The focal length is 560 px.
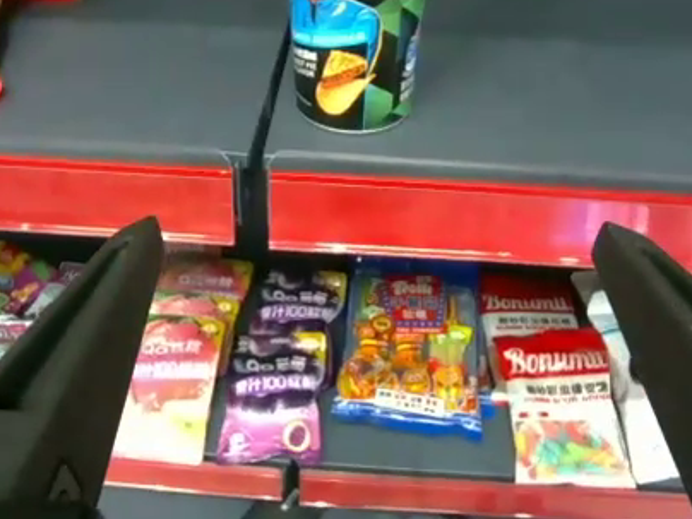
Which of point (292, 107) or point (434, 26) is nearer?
point (292, 107)

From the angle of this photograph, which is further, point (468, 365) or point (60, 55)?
point (468, 365)

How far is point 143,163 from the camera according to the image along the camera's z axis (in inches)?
11.17

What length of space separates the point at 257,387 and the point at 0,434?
0.572 meters

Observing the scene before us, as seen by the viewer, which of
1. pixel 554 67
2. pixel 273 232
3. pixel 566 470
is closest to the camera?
pixel 273 232

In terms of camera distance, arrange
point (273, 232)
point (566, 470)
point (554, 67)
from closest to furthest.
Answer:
point (273, 232) < point (554, 67) < point (566, 470)

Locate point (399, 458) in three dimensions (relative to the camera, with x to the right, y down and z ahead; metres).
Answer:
(0.058, 0.211, 0.595)

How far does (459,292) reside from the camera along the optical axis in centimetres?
70.6

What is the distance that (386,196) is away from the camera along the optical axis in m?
0.275

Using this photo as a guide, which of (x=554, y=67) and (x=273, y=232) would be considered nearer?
(x=273, y=232)

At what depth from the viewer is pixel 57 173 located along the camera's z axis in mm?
290

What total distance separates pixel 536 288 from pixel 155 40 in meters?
0.547

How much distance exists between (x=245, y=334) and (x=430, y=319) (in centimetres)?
22.5

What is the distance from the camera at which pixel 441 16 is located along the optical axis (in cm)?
39.4

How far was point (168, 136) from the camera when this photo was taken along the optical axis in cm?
29.1

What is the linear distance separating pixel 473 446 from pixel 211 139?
1.510 ft

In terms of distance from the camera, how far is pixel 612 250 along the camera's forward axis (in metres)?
0.125

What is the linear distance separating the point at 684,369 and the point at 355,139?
216 mm

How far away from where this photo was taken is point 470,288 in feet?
2.337

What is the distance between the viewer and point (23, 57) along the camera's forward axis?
35.3 centimetres

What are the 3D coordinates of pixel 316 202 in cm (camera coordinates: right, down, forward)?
(-1.5, -2.8, 27.9)

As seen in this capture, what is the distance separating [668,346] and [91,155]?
0.894 feet

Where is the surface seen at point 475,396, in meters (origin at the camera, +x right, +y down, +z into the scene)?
(0.143, 0.152, 0.620)
